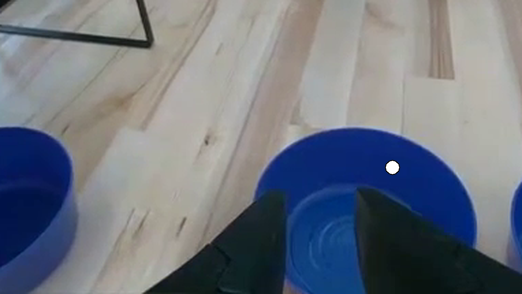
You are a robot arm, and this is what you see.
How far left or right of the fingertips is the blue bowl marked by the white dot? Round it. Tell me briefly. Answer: Should be 6 centimetres to the right.
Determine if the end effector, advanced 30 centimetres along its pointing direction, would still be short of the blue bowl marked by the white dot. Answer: nope
